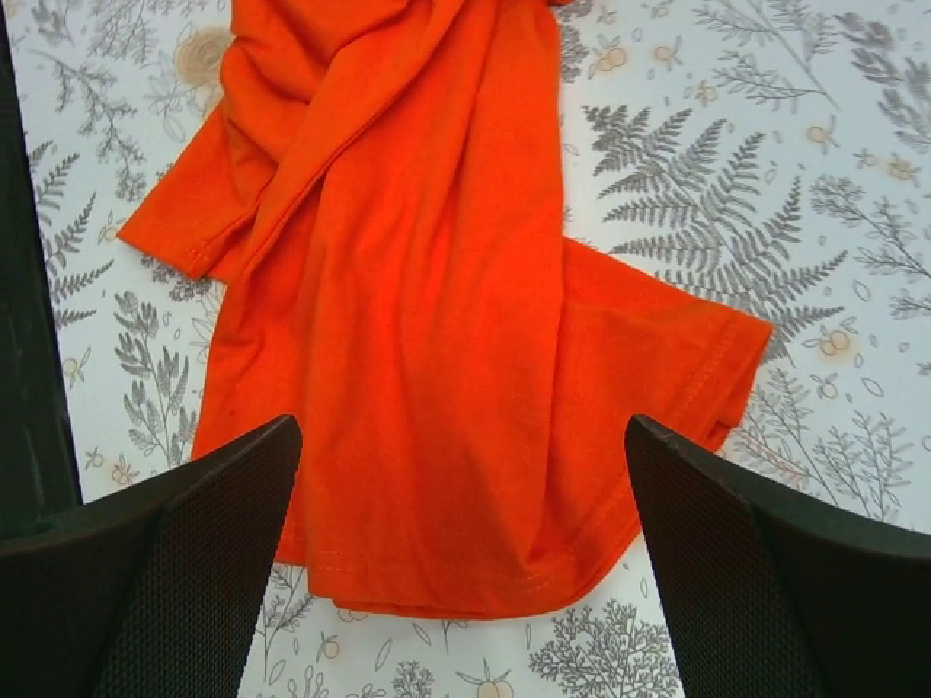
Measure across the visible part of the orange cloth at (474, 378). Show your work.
Real span ≈ 30.8 cm
Edge pixels: (231, 27), (607, 570)
Span in pixels = sqrt((607 - 231)^2 + (570 - 27)^2) = 660 px
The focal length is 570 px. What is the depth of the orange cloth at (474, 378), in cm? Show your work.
Depth = focal length * real span / span in pixels = 570 * 30.8 / 660 = 26.6 cm
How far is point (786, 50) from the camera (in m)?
0.29
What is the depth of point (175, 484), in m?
0.10
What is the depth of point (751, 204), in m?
0.28
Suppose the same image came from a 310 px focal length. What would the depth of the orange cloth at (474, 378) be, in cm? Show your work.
Depth = focal length * real span / span in pixels = 310 * 30.8 / 660 = 14.5 cm
